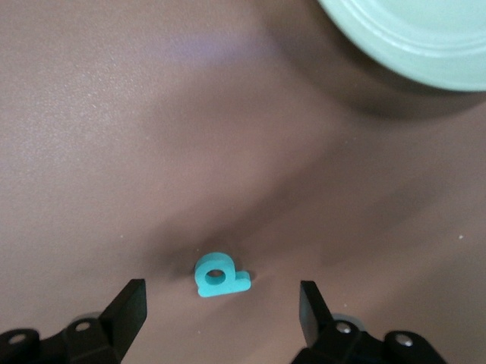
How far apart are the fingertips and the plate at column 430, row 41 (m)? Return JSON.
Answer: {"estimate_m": 0.166}
